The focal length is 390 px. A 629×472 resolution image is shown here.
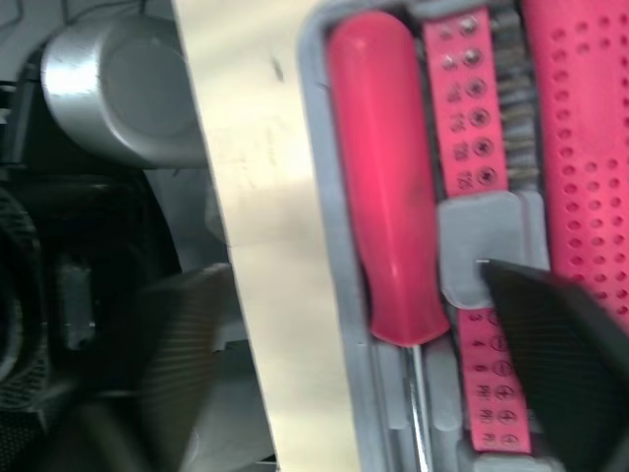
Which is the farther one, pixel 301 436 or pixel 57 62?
pixel 57 62

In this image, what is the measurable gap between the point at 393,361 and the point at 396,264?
0.036 metres

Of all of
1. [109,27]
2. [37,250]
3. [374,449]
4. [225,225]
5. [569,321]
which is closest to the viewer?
[569,321]

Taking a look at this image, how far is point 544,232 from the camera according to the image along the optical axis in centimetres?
10.5

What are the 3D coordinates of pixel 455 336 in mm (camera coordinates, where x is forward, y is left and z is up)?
(114, -41, -30)

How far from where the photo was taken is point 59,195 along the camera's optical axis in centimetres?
21.0

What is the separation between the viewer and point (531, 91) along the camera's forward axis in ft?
0.337

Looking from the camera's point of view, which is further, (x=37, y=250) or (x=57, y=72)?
(x=57, y=72)

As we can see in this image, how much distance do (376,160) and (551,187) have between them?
46mm

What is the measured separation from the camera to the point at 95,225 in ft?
0.729

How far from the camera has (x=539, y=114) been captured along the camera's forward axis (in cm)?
10.3

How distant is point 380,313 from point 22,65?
26.1 centimetres

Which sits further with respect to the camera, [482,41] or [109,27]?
[109,27]

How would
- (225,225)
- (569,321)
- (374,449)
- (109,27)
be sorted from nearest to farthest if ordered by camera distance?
(569,321) → (374,449) → (225,225) → (109,27)

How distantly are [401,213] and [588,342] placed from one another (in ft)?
0.171

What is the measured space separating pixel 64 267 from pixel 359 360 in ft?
0.548

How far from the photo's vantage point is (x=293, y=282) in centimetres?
14.3

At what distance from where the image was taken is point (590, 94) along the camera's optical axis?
93 millimetres

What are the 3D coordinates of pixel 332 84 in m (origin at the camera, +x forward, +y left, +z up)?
(0.106, -0.005, 0.041)

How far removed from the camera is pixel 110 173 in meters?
0.245

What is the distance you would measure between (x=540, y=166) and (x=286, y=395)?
0.119m

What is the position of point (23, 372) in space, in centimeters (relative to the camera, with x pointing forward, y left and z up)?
(20.0, 15.0, -7.1)

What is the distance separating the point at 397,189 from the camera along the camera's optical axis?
103mm
